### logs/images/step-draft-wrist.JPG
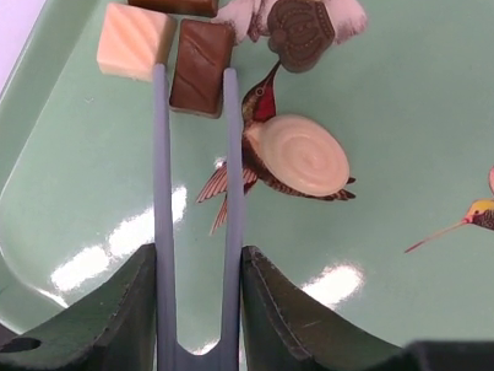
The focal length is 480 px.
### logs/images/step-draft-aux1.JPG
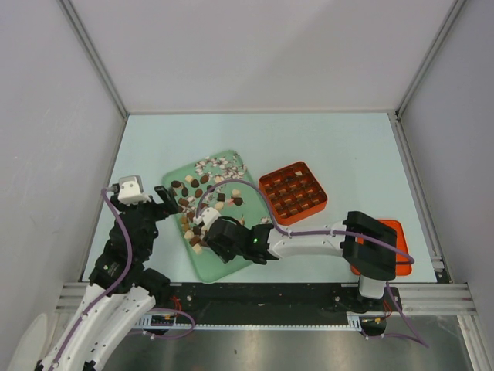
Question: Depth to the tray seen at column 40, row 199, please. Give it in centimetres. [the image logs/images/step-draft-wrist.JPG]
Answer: 19.7 centimetres.

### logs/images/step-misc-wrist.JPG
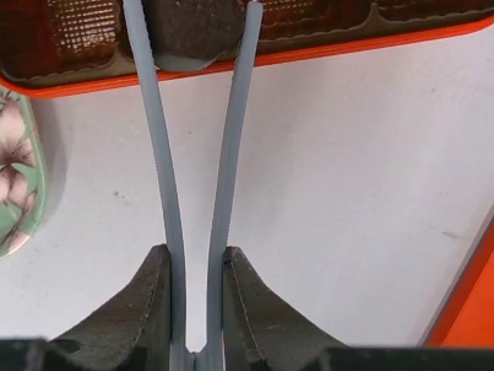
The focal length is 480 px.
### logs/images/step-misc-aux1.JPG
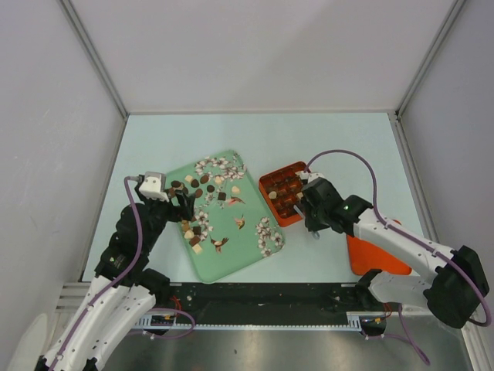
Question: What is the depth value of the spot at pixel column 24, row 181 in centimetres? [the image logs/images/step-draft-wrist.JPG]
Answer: 19.6 centimetres.

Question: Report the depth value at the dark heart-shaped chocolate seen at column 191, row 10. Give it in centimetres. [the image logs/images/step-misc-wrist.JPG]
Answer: 13.2 centimetres.

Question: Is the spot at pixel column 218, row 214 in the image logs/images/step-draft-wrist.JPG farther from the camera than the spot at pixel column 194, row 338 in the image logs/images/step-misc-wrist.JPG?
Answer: No.

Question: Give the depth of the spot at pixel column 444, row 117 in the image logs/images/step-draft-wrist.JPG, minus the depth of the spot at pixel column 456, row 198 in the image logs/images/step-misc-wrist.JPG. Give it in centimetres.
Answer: -3.7 centimetres.

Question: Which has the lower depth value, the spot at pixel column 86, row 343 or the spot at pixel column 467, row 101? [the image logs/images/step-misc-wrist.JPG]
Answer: The spot at pixel column 86, row 343.

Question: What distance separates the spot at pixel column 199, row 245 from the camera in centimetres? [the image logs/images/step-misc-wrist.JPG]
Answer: 23.7 centimetres.

